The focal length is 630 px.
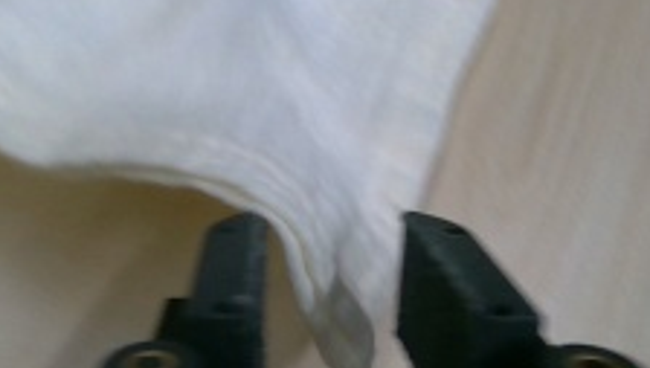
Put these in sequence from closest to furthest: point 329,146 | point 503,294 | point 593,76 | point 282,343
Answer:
point 503,294
point 282,343
point 329,146
point 593,76

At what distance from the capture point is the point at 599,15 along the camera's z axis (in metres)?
0.233

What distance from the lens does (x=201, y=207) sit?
158 mm

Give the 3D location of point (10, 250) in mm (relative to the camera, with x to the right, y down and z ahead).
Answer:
(-73, 15, 139)

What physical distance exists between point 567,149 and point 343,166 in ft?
0.244

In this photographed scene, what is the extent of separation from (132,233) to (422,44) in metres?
0.108

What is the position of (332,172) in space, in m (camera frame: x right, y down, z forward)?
(0.002, -0.003, 0.166)

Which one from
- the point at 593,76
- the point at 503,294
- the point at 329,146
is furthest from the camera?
the point at 593,76

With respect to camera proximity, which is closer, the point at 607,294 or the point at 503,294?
the point at 503,294

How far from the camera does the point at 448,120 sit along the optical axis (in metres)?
0.191

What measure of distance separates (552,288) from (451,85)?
0.221 feet

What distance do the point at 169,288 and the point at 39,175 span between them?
4.2 cm

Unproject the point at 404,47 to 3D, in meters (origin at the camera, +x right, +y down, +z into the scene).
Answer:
(0.024, -0.042, 0.200)

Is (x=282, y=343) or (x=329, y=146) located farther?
(x=329, y=146)

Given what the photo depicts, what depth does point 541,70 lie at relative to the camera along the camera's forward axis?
212 mm

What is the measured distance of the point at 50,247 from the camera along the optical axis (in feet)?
0.466

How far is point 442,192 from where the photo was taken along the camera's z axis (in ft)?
0.584

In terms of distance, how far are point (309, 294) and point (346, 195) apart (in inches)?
1.44

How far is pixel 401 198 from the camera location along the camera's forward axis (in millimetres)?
170

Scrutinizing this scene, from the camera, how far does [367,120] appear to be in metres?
0.182

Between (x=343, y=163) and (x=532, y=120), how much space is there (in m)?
0.067

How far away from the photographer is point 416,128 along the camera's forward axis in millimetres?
185
